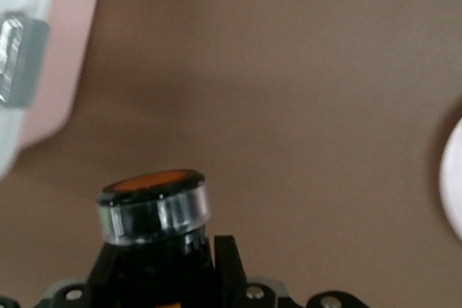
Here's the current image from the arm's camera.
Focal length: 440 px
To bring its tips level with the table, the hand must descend 268 mm.
